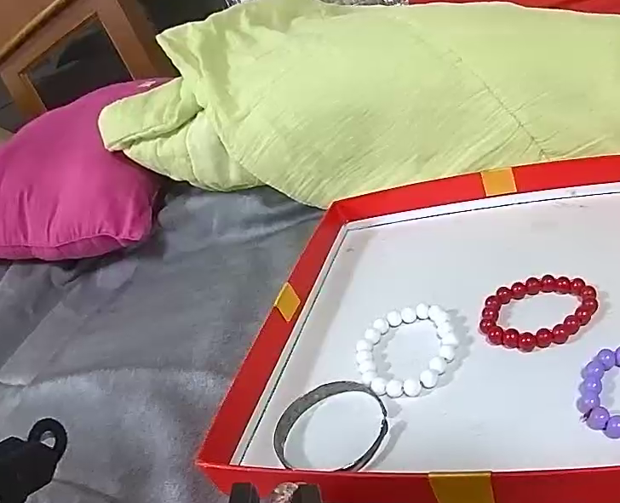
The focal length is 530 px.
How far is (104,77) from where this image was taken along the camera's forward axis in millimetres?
997

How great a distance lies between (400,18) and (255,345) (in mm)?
332

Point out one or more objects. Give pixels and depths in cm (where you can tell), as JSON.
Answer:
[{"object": "red box", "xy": [600, 490], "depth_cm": 16.1}, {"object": "white bead bracelet", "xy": [409, 362]}, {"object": "metal bangle", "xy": [332, 439]}, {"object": "red bead bracelet", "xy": [541, 311]}]

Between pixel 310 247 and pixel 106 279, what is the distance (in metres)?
0.359

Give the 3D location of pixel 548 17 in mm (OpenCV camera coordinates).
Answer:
(211, -219, 402)

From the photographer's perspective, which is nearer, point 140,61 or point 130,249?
point 130,249

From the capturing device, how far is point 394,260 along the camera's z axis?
378 millimetres

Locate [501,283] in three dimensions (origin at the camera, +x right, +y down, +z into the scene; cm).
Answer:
(11.7, 1.6, 30.8)

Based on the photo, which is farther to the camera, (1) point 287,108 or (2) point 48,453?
(1) point 287,108

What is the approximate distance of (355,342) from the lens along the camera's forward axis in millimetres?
316

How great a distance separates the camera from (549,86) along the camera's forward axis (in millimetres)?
373

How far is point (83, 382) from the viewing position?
1.343 ft

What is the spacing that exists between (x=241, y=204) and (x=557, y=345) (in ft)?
1.326

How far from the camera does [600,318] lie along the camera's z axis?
24.8 centimetres

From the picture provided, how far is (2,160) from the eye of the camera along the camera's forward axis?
2.116 feet

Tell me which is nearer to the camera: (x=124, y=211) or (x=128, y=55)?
(x=124, y=211)

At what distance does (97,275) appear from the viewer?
0.661m

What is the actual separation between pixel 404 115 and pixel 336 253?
132 millimetres
